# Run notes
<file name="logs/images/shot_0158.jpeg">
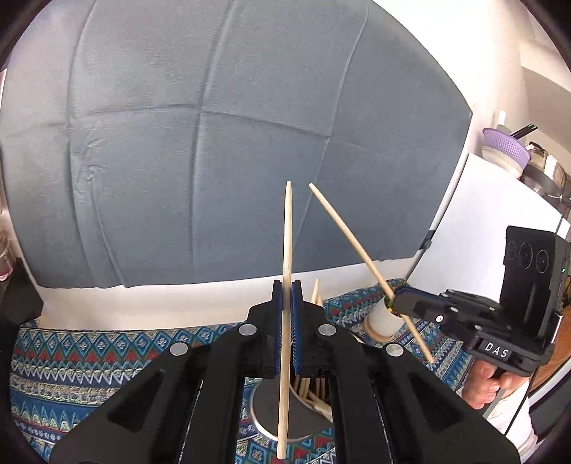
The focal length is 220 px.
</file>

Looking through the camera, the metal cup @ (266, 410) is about 18.1 cm away.
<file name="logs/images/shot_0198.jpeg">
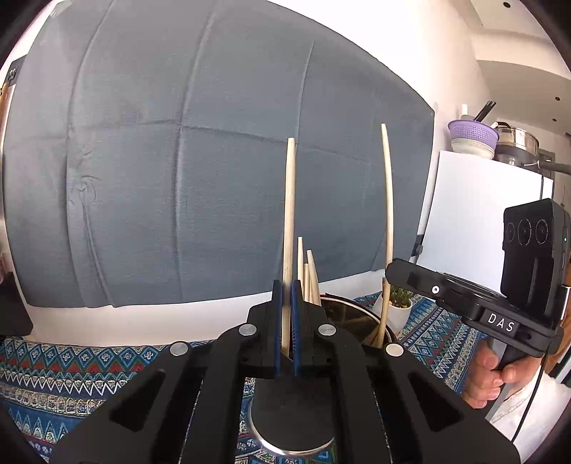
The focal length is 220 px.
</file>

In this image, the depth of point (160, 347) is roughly 25.8 cm.
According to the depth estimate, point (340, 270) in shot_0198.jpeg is 56.0 cm from the camera.
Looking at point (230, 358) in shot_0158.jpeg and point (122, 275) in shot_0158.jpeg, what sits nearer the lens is point (230, 358) in shot_0158.jpeg.
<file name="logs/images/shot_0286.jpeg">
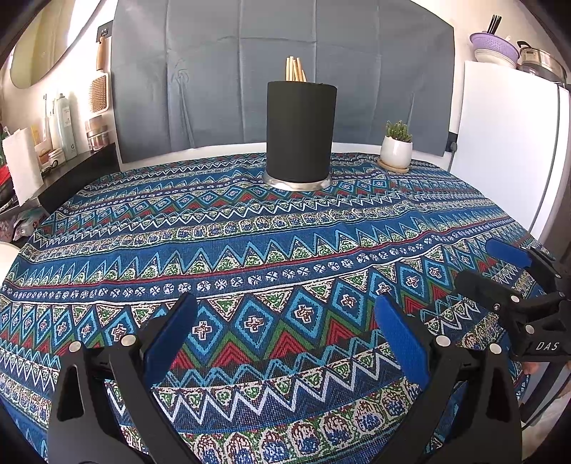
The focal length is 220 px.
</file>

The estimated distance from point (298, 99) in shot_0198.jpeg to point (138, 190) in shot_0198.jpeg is 31.4 cm.
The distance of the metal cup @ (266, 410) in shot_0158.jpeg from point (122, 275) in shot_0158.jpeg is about 32.0 cm.
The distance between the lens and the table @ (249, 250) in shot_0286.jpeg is 21.1 cm.
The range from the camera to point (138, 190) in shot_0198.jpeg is 27.1 cm.
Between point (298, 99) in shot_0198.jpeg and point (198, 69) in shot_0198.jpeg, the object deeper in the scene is point (298, 99) in shot_0198.jpeg.
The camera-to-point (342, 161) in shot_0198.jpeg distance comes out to 44.4 cm.
